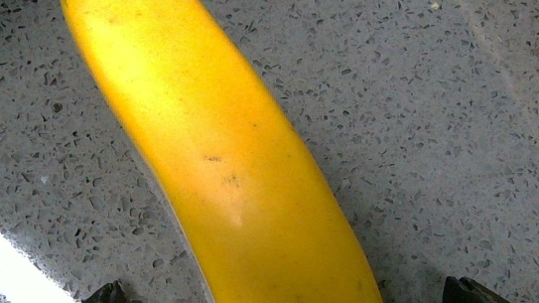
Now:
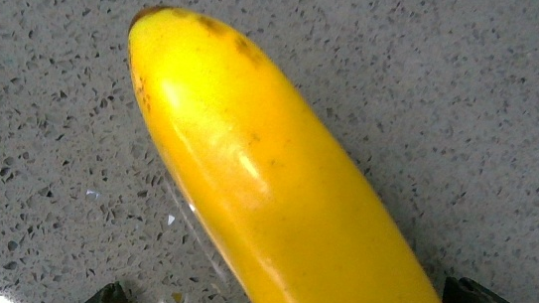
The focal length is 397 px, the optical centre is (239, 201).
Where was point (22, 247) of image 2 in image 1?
out of view
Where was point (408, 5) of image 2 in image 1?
out of view
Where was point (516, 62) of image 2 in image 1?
out of view
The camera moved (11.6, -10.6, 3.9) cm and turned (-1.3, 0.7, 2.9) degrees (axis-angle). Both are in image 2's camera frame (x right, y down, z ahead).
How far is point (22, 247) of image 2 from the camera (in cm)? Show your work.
Same point in image 1: out of view, so can't triangulate
Estimated depth: about 10.5 cm
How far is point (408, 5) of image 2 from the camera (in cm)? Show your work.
Same point in image 1: out of view, so can't triangulate
Estimated depth: about 13.6 cm
